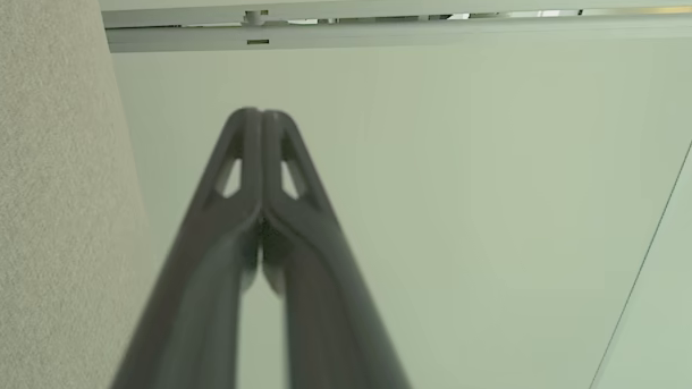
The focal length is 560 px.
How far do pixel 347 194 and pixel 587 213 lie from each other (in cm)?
46.2

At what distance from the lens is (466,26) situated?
86.9cm

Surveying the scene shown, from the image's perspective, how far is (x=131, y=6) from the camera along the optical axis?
771 millimetres

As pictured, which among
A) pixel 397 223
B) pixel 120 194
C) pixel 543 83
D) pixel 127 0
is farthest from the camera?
pixel 397 223

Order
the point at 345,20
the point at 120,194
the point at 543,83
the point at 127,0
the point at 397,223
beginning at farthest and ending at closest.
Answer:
the point at 397,223
the point at 543,83
the point at 345,20
the point at 127,0
the point at 120,194

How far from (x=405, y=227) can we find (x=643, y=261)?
0.506 meters

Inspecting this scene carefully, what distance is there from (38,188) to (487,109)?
805 mm

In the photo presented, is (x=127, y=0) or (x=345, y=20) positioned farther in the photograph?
(x=345, y=20)

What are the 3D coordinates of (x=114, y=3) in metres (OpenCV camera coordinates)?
(-0.346, -0.286, 0.764)

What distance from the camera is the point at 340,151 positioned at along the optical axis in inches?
39.48

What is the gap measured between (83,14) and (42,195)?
0.500ft

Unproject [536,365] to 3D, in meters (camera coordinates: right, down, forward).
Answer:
(0.443, 0.397, 1.492)

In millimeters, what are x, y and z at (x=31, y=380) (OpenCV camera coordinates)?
(-178, 108, 310)

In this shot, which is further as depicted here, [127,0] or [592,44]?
[592,44]

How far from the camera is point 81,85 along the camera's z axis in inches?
14.52

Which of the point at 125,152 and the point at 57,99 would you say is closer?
the point at 57,99

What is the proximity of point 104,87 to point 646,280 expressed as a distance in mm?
1235

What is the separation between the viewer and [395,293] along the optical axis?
1270 mm

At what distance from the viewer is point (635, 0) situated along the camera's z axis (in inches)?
34.53

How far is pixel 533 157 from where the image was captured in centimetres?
105.7

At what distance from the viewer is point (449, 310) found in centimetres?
132.5

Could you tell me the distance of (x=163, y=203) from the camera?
103.7 centimetres

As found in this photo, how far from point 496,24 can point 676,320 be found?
3.001ft
